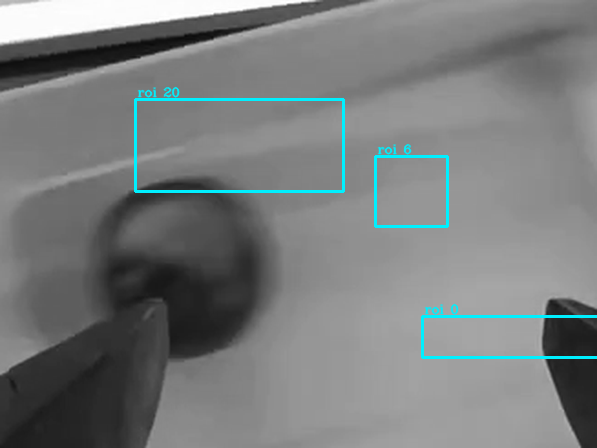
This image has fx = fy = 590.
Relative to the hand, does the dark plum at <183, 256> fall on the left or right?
left
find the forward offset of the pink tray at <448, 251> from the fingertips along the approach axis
0.117 m
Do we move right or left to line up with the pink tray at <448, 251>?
right
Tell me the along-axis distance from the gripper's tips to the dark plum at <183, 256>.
0.055 m
